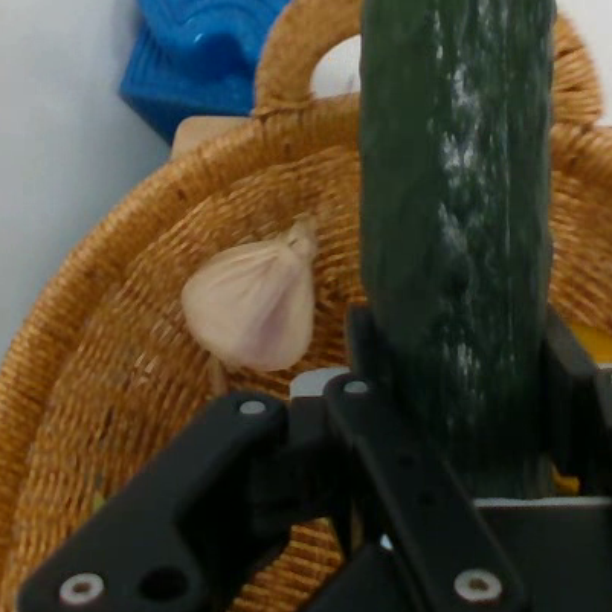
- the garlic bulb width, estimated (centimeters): 5
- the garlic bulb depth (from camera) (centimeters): 32
